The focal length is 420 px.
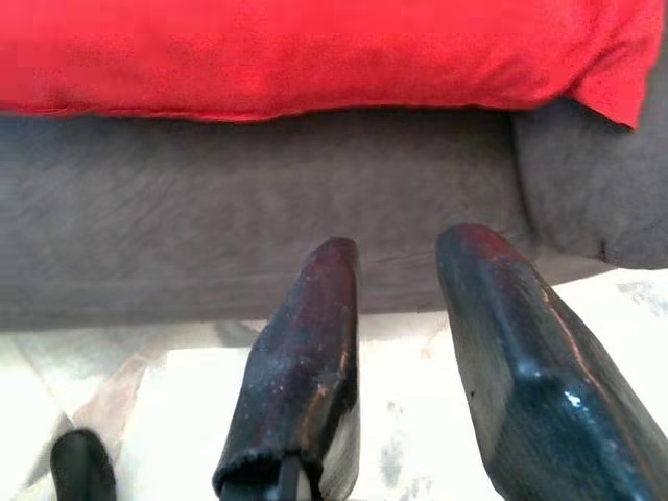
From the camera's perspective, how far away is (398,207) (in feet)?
0.898

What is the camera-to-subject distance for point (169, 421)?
63.2cm

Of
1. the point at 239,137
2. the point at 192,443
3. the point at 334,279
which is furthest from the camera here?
the point at 192,443

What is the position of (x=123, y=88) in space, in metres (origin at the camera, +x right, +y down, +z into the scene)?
(-0.109, -0.082, 0.219)

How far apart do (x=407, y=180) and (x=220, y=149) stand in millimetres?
118

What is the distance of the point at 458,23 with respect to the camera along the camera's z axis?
0.671 feet

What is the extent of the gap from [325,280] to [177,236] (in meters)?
0.208

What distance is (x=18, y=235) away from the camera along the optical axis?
0.252 metres

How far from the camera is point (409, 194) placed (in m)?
0.275

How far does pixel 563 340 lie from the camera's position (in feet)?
0.188

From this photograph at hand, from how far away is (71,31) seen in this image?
201 mm

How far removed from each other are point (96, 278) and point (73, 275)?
1.4 centimetres

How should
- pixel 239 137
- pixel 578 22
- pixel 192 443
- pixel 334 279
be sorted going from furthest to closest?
pixel 192 443
pixel 239 137
pixel 578 22
pixel 334 279

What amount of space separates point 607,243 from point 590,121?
0.075 metres

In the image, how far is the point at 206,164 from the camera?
248 millimetres

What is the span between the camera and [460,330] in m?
0.078

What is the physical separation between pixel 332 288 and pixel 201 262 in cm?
21.8

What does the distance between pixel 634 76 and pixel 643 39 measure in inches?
0.66

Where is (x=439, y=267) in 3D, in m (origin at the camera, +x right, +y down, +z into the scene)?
(0.024, 0.005, 0.095)

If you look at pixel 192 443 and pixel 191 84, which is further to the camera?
pixel 192 443

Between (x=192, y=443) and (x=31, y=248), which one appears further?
(x=192, y=443)

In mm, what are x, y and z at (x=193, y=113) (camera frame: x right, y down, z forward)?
(-77, -74, 234)

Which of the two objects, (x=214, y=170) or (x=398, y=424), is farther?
(x=398, y=424)
